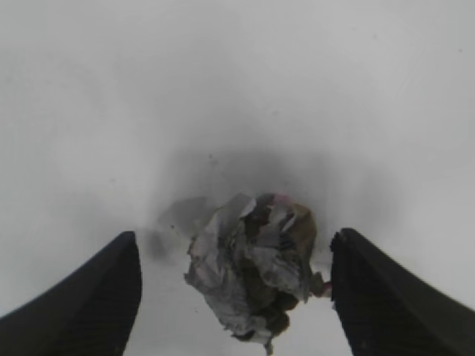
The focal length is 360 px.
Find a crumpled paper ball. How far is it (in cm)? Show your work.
Pixel: (253, 271)
Edge pixels: (214, 313), (312, 212)
Size in the image = √((312 - 214)² + (313 - 212)²) = 141 px
Actual size ≈ 4.3 cm
Distance = focal length × actual size / size in the image = 360 × 4.3 / 141 = 11.0 cm
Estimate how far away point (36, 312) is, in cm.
7.3
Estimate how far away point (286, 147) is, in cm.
12.5
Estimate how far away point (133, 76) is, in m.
0.114
